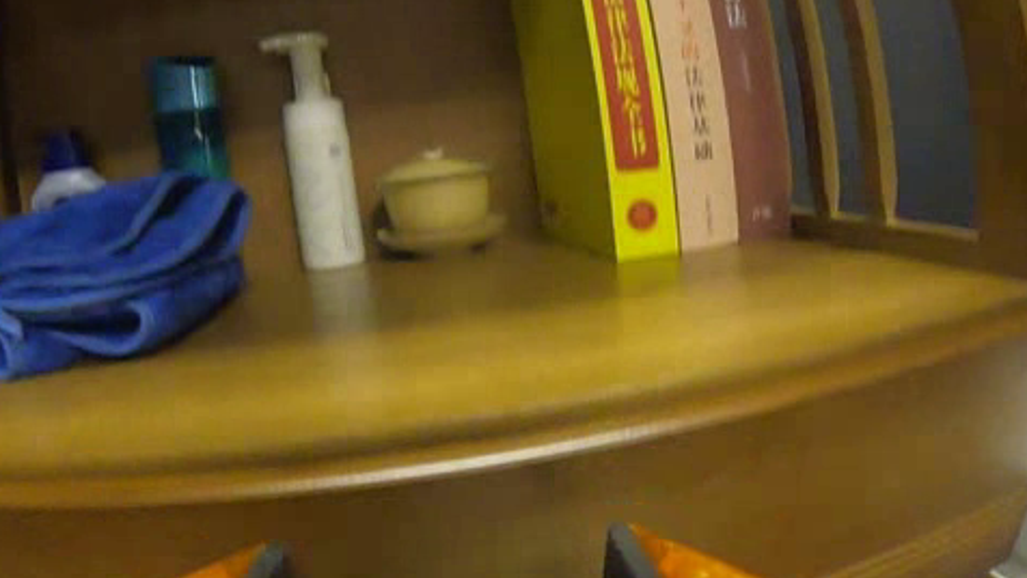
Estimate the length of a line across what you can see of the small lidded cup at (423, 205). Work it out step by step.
Physical span ~ 8.6 cm
Opposite edges: (375, 215), (490, 193)
Apparent span = sqrt((490 - 375)**2 + (215 - 193)**2) = 117 px
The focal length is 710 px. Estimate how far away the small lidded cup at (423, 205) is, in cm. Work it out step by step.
Distance = focal length * physical span / apparent span = 710 * 8.6 / 117 = 52.2 cm
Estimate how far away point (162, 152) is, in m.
0.519
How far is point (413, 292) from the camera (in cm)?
39.5
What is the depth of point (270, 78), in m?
0.544
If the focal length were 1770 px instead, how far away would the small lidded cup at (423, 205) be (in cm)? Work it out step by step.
Distance = focal length * physical span / apparent span = 1770 * 8.6 / 117 = 130.1 cm
